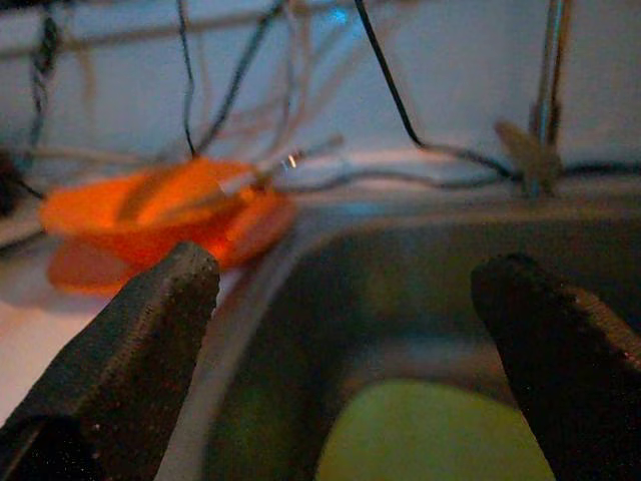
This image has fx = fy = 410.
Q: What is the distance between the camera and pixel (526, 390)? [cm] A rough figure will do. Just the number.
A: 8
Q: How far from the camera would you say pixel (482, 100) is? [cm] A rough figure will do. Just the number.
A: 42
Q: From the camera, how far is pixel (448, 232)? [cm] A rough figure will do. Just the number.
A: 39
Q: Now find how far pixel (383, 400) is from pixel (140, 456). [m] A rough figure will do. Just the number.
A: 0.35
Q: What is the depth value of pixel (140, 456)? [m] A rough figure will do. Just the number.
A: 0.06
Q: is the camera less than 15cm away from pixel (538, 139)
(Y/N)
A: N.
